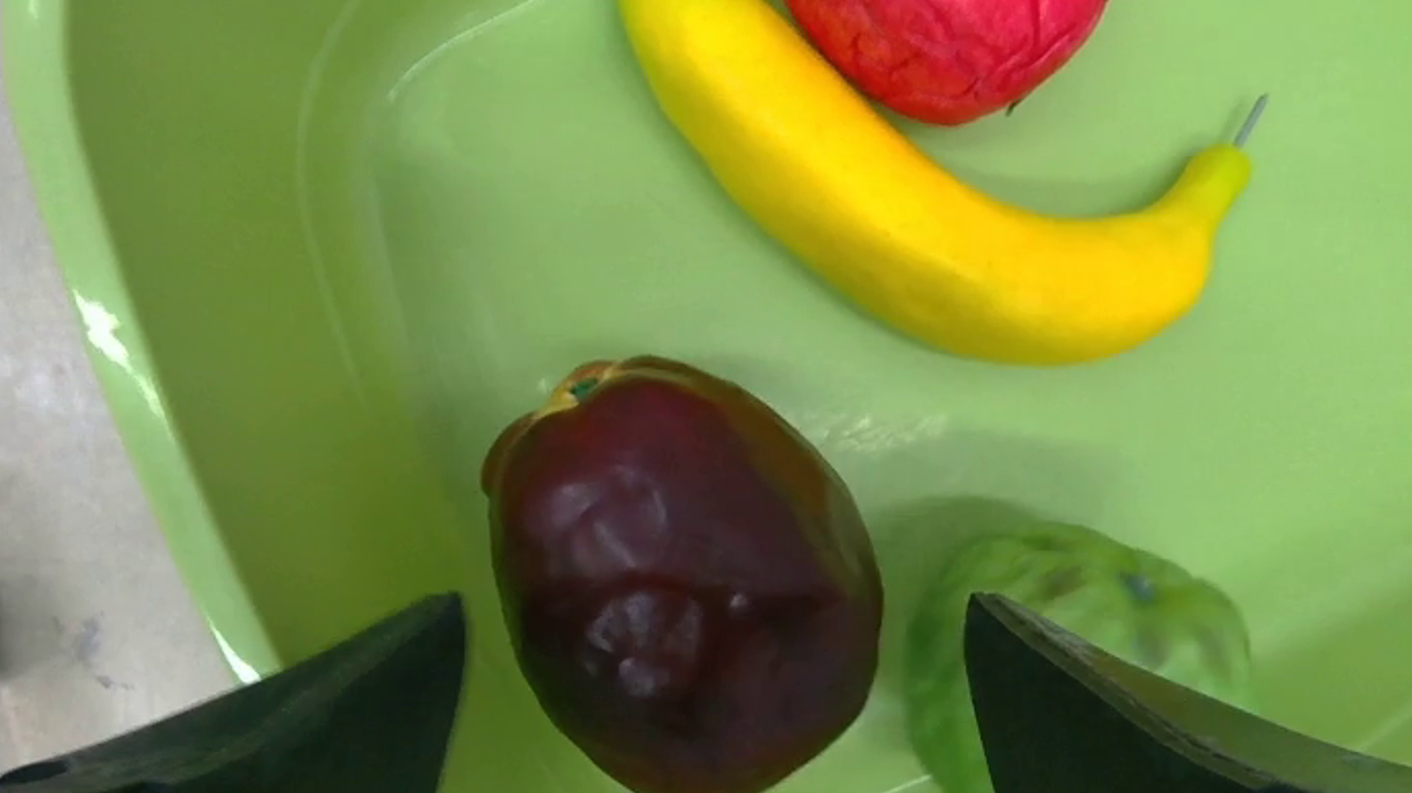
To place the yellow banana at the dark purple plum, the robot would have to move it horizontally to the left in the image.
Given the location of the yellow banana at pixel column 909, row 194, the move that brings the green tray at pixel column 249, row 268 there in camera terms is 4.8 inches right, 0.8 inches up and 1.1 inches forward.
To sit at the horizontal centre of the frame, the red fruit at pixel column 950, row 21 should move left.
